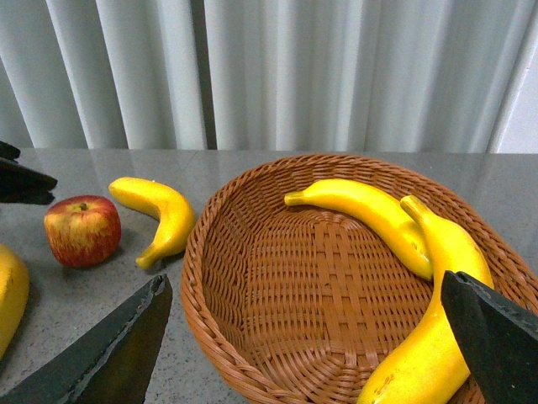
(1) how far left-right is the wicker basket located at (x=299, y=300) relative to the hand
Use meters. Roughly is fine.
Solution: Right 0.02m
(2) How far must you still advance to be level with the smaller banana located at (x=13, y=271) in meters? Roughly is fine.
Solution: Approximately 0.14m
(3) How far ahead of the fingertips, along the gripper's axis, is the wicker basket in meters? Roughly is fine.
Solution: Approximately 0.13m
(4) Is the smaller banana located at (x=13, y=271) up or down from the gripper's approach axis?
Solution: Down
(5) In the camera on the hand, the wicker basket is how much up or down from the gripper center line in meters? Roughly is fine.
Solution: Down 0.15m
